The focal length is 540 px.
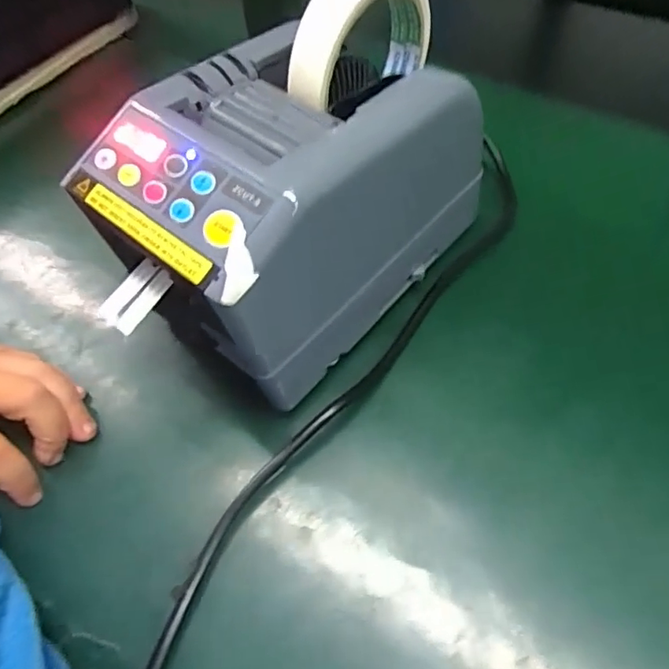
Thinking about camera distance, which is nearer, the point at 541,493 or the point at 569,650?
the point at 569,650

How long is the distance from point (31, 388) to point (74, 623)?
11.6 cm

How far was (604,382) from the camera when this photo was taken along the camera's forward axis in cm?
55.9

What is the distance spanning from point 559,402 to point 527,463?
0.264 feet

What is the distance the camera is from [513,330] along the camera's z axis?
0.588 meters

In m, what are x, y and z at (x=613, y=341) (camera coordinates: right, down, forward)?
(0.281, 0.008, 0.543)

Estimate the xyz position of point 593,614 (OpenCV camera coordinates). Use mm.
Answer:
(259, 281, 541)

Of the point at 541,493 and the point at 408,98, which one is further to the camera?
the point at 541,493

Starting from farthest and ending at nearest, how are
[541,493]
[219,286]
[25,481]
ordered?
1. [541,493]
2. [25,481]
3. [219,286]

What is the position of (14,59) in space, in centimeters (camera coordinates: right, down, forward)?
(-28.0, -24.0, 47.1)

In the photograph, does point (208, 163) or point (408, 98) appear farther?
point (408, 98)

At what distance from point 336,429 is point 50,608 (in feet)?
0.525

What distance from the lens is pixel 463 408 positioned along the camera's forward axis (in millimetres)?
639

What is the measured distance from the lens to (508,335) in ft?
1.945

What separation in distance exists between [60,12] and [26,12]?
1.35 inches

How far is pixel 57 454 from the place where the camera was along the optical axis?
29.1 cm

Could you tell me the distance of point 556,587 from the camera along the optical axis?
56.9 cm

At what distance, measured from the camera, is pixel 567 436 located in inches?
23.11

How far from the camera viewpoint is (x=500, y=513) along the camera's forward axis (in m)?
0.617

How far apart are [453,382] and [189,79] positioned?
47.1 cm

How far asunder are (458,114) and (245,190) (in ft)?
0.399

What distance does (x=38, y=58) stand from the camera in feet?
1.602

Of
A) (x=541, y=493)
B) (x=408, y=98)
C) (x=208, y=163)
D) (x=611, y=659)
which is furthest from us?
(x=541, y=493)
